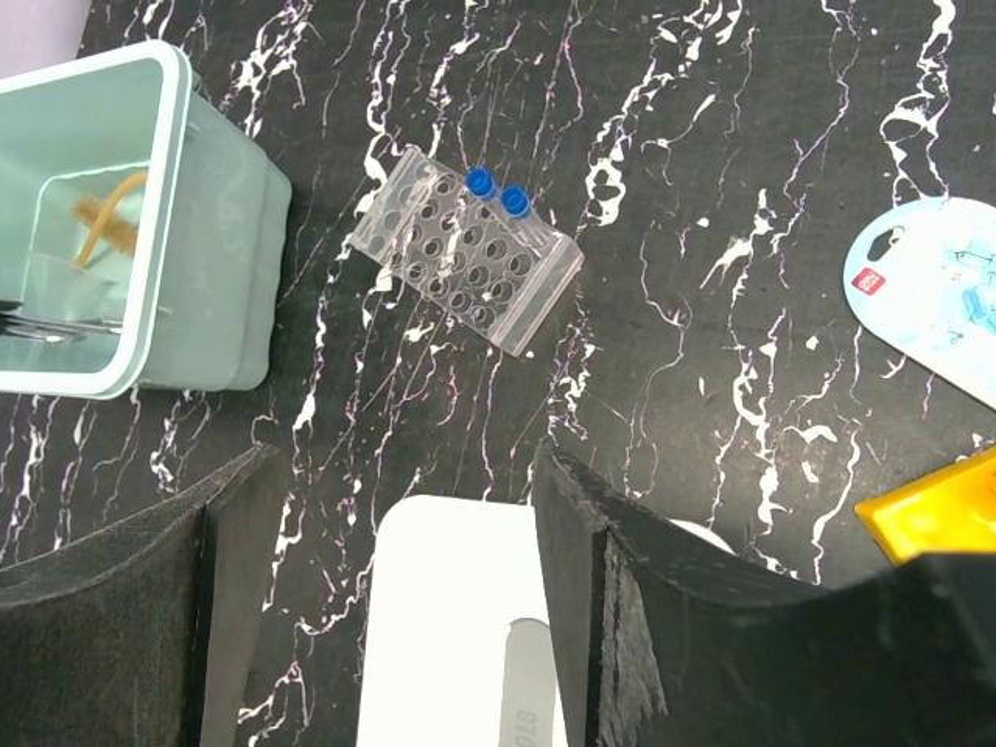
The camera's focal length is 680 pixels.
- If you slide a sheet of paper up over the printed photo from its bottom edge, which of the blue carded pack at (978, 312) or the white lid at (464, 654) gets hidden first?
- The white lid.
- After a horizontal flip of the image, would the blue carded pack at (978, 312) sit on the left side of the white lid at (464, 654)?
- Yes.
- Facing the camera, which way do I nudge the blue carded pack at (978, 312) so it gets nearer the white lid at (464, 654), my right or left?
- Right.
